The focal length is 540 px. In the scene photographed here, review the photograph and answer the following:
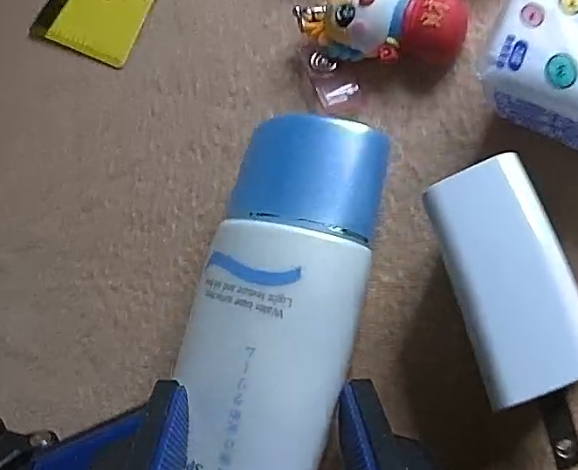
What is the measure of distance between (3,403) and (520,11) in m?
0.240

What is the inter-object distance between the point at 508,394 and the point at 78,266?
165 millimetres

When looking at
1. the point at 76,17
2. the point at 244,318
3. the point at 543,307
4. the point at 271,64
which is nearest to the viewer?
the point at 543,307

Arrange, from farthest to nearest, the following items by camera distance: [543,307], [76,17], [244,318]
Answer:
[76,17] → [244,318] → [543,307]

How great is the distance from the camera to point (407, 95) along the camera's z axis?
15.2cm

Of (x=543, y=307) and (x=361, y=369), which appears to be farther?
(x=361, y=369)

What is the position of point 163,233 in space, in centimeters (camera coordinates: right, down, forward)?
(-4.3, -0.1, 18.2)

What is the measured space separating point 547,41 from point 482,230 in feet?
0.159

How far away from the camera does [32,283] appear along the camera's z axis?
0.211m

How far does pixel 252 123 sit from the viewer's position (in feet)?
0.574

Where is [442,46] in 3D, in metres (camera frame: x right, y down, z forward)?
(0.043, -0.052, 0.139)

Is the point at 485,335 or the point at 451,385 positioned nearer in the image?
the point at 485,335

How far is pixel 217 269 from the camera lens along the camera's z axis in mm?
129

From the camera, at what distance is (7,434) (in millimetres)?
139

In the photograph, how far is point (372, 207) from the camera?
130 millimetres

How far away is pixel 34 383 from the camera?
19.8 centimetres

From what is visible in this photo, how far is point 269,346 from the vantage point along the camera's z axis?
11.8 cm

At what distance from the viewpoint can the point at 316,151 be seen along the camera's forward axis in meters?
0.128

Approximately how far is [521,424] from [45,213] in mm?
199

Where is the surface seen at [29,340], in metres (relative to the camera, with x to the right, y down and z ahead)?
(-0.109, 0.044, 0.205)

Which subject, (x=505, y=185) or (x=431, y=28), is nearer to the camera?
(x=505, y=185)

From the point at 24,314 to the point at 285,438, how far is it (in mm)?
148

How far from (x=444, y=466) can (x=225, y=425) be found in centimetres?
5.6
